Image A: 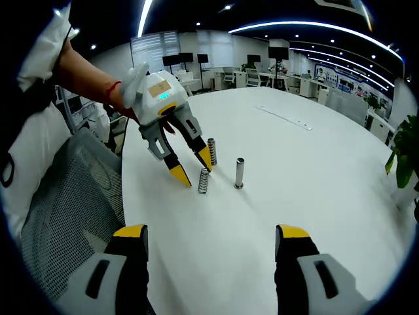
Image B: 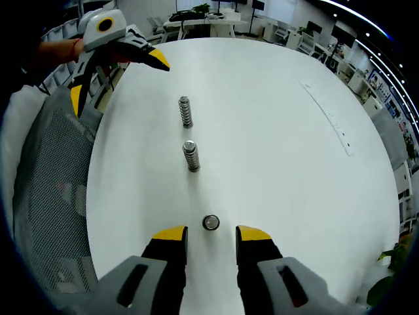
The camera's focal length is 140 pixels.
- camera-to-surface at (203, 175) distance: 19 centimeters.
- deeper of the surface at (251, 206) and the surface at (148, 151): The surface at (148, 151).
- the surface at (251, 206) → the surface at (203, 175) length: 8 centimeters.
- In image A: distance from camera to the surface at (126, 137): 47 centimeters.
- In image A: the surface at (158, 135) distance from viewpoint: 21 centimeters.
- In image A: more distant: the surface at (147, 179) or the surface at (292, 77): The surface at (292, 77).
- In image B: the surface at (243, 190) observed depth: 18 centimeters.
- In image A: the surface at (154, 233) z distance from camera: 18 centimeters.
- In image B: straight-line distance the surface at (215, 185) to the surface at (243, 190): 4 centimeters.
